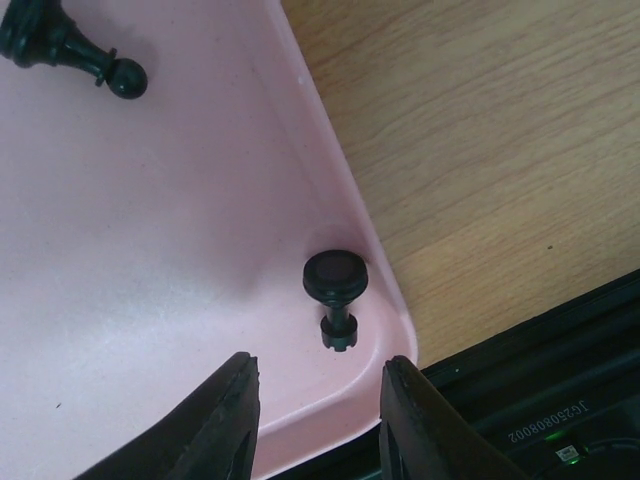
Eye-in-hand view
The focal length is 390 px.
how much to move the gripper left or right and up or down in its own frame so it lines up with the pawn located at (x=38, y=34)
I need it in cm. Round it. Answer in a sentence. The gripper should go 5 centimetres to the left and 7 centimetres up.
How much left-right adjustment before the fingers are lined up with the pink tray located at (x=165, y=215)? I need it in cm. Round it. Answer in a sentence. The arm's lateral step to align the jaws with the pink tray is 4 centimetres to the left.
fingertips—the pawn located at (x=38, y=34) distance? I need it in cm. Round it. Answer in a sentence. The straight-line distance between the gripper tips and the pawn located at (x=38, y=34) is 9 centimetres.
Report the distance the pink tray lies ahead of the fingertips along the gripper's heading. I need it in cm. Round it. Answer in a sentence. The fingertips would draw level with the pink tray after a forward move of 2 centimetres.
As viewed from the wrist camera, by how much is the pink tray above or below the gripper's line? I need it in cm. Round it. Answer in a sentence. Aligning the fingers with the pink tray, as seen in the wrist camera, takes a vertical move of 3 centimetres up.
